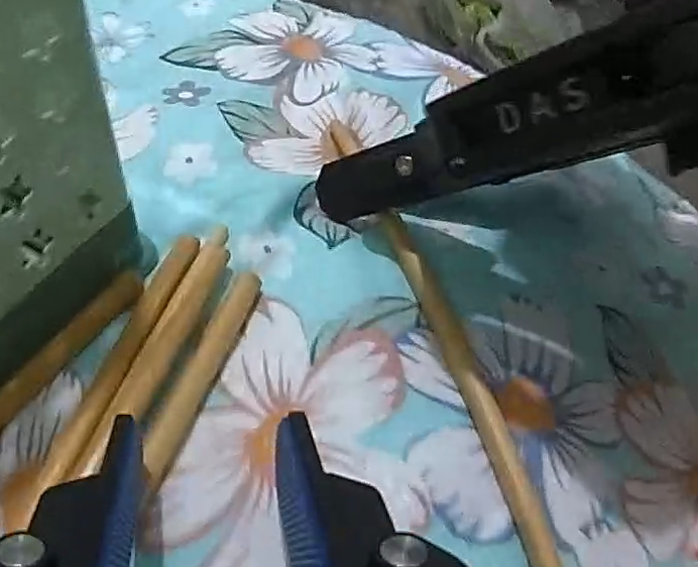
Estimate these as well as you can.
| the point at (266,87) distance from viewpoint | 22.9 centimeters |
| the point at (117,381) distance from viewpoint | 14.3 centimeters |
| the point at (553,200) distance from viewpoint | 20.6 centimeters |
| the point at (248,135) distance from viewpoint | 20.9 centimeters |
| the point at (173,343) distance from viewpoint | 14.9 centimeters |
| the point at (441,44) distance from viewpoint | 128.1 centimeters |
